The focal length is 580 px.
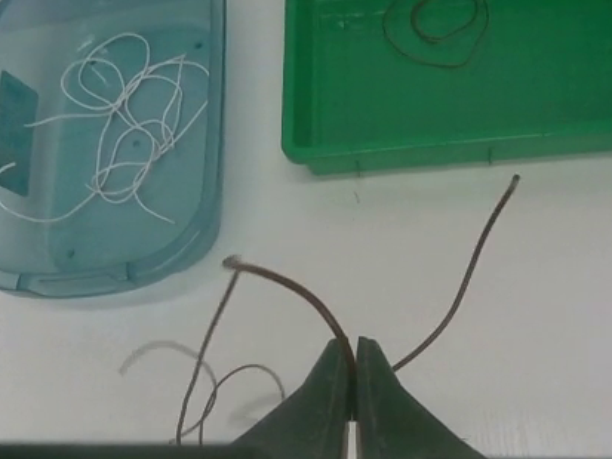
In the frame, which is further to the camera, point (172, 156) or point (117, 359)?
point (172, 156)

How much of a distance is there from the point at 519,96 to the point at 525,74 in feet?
0.091

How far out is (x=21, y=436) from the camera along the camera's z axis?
0.544 m

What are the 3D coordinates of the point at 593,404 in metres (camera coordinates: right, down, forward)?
(0.235, 0.143, 0.442)

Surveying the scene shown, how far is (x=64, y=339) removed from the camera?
1.887 feet

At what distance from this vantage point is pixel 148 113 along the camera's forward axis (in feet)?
2.160

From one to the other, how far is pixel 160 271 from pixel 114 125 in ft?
0.778

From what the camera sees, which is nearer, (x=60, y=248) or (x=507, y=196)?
(x=507, y=196)

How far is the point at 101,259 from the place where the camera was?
594 millimetres

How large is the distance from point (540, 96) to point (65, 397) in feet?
1.779

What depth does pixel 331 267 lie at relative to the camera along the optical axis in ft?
1.783

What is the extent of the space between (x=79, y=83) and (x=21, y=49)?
0.063 meters

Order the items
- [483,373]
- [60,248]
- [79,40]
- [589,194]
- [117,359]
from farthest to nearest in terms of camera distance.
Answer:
[79,40] → [60,248] → [117,359] → [589,194] → [483,373]

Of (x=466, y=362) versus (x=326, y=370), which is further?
(x=466, y=362)

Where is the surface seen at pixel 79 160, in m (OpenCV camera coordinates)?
(-0.241, -0.072, 0.648)

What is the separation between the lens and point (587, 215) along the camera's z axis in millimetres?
508

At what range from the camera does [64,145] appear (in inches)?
25.92

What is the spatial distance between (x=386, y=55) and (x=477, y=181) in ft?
0.584

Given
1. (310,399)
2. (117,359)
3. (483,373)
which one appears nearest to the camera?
(310,399)

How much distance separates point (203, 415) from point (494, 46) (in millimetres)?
465

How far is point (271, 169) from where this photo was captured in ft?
1.973

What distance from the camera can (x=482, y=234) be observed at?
0.523 m

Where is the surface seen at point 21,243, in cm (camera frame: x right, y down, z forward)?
(-27.8, 1.5, 58.9)
